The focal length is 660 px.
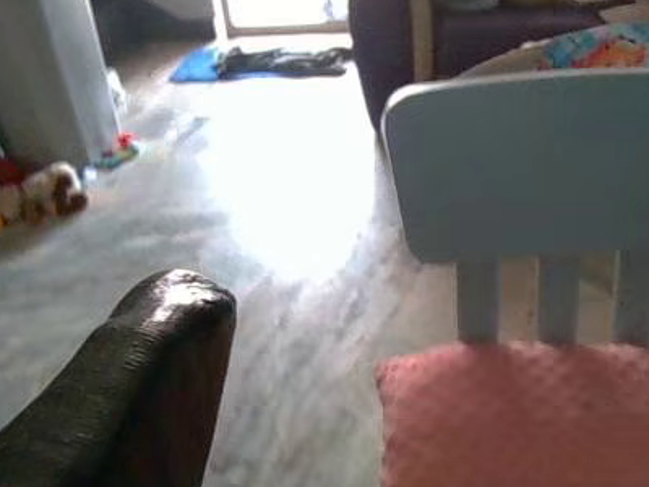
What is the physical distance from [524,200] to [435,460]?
0.855 ft

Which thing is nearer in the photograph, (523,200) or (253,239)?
(523,200)

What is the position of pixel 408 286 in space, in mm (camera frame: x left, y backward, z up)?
(-174, -1355, -89)

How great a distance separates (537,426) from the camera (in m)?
0.592

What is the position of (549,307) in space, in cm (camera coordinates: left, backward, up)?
(-24.1, -68.9, -6.9)

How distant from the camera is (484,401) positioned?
623 mm

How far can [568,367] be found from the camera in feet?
2.115

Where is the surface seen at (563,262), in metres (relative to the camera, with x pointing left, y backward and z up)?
(-0.250, -0.673, -0.019)

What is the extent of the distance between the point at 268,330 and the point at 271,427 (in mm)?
241

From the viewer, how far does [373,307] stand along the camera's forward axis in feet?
4.280

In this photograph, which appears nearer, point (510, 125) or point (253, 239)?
point (510, 125)

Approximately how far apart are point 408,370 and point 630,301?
0.251 meters

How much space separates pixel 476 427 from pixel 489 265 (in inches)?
6.60

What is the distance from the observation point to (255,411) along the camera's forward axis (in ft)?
3.652

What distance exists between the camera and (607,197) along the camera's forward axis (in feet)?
2.079

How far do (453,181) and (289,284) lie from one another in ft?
2.636

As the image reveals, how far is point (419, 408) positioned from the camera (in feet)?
2.078

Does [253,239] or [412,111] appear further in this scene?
[253,239]

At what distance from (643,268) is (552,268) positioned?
0.099 meters

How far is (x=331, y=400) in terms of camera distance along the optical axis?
111.6cm

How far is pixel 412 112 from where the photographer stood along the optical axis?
1.985 ft
